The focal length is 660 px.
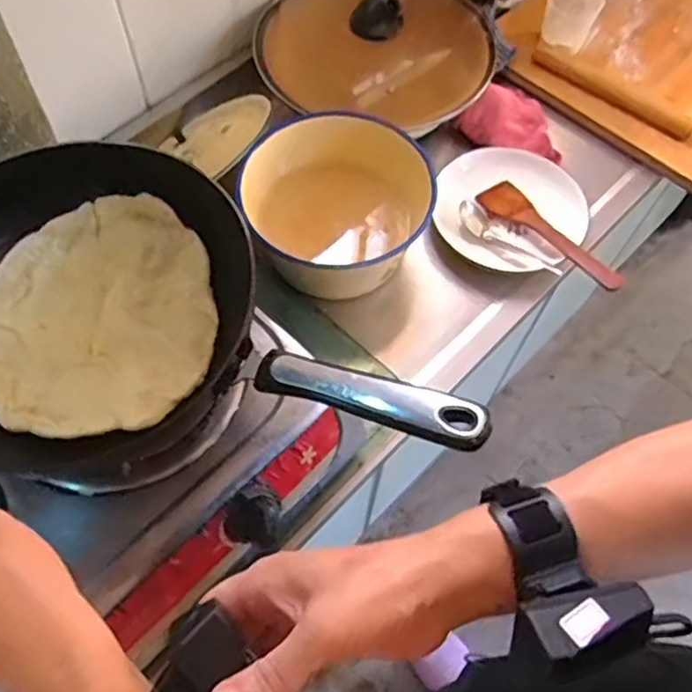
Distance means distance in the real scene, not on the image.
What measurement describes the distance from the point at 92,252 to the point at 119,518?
0.262 meters

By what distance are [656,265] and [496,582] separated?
1901mm

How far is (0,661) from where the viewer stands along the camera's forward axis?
0.978 feet

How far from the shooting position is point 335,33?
39.40 inches

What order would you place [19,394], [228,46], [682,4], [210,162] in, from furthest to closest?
[682,4], [228,46], [210,162], [19,394]

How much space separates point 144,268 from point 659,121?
76.6 cm

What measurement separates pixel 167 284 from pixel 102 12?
36.8cm

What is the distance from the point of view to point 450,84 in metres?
1.020

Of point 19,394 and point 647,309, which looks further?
point 647,309

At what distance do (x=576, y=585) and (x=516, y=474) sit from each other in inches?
57.14

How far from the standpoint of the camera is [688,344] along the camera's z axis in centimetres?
193.2

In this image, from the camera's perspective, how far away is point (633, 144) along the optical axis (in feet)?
3.133

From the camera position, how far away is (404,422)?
1.491 feet

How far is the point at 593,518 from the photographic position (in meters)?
0.352

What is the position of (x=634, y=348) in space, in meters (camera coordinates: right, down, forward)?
(0.818, 0.006, 1.913)

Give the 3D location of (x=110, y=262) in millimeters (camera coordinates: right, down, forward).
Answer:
(-235, -83, 655)

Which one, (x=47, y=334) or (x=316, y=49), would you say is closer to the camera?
(x=47, y=334)

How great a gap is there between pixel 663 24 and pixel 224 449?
101.6cm

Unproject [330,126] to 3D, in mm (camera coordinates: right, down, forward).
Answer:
(-19, -264, 795)

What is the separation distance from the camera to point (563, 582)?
0.335m

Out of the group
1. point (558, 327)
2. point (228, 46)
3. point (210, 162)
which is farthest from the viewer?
point (558, 327)

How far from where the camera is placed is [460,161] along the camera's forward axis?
869 mm
